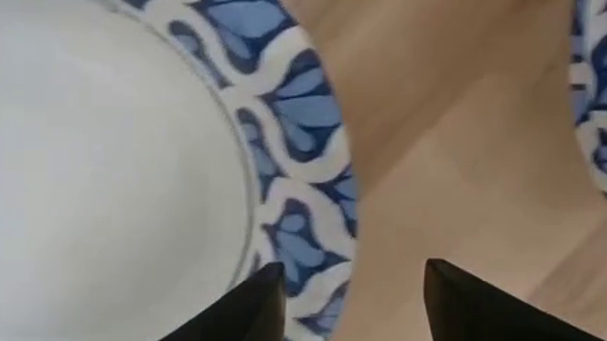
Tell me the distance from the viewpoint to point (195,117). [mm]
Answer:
around 147 mm
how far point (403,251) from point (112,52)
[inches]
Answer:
around 4.8 in
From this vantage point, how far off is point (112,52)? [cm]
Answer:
around 13.9 cm
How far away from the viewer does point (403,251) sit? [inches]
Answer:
around 6.7 in
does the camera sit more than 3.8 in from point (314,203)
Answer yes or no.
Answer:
yes
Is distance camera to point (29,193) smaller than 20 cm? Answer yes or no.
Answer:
yes
